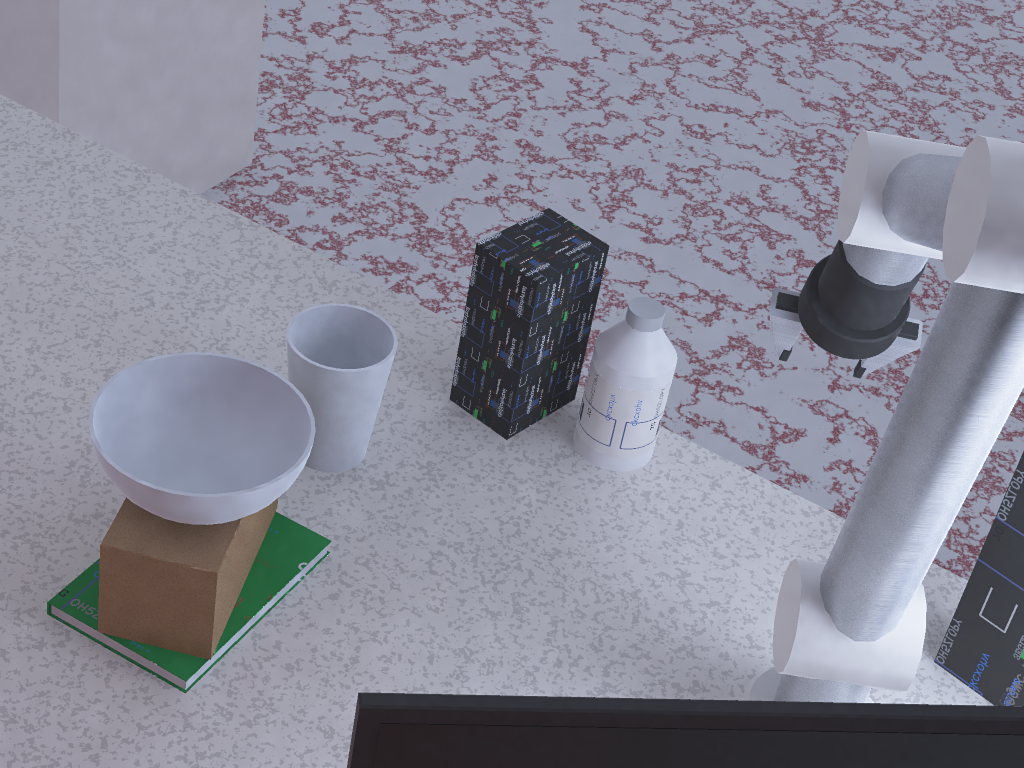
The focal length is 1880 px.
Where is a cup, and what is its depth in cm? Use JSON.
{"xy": [336, 389], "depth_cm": 144.0}
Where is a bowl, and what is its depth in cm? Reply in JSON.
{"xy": [201, 435], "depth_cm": 135.5}
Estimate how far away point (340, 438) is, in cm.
148.0
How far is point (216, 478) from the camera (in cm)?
132.8
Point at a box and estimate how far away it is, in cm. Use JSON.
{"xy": [527, 321], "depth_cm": 149.8}
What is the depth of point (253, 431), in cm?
135.3
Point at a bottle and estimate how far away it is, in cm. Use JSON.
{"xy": [626, 390], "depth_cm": 151.1}
